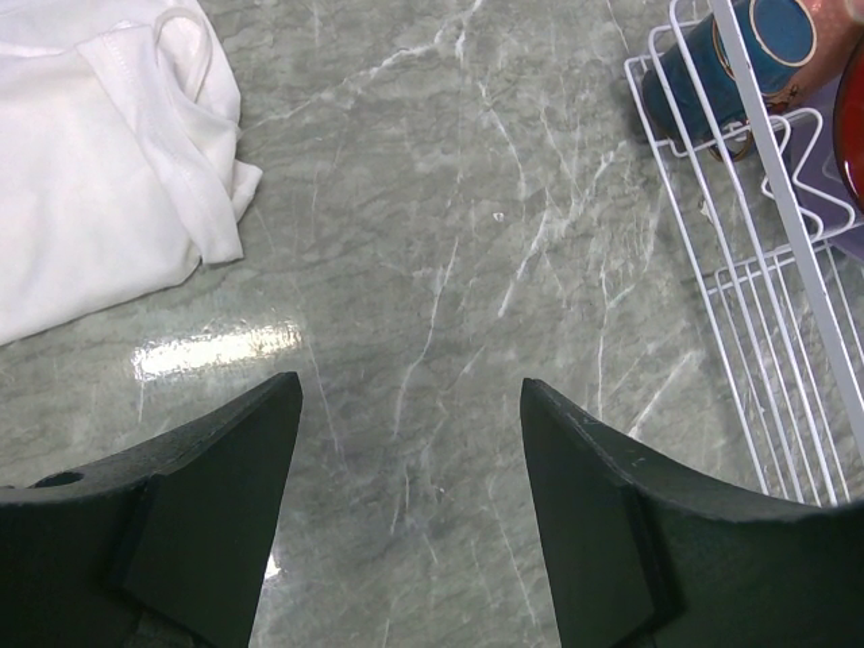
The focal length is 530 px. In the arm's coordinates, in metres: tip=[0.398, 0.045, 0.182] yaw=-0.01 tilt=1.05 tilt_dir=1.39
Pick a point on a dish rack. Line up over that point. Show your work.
Dish rack: at (790, 289)
Where the gripper would land: (339, 395)
Offset right in the picture ≈ 0.359 m
Offset up in the picture ≈ 0.090 m
Picture right, in the arm's axes = (cos(yaw), sin(yaw)) = (cos(-0.01), sin(-0.01)) = (1.000, -0.010)
Picture up, in the arm's axes = (-sin(yaw), cos(yaw)) = (0.010, 1.000)
Move = offset right × picture right + offset up × picture up = 0.359 × (1.000, -0.010) + 0.090 × (0.010, 1.000) = (0.360, 0.086) m
Goal = tip + move = (0.398, 0.045) + (0.360, 0.086) = (0.758, 0.131) m
Distance to move = √(0.360² + 0.086²) = 0.370 m
Lined up before moving (within 0.02 m)? 0.370 ≥ 0.02, so no
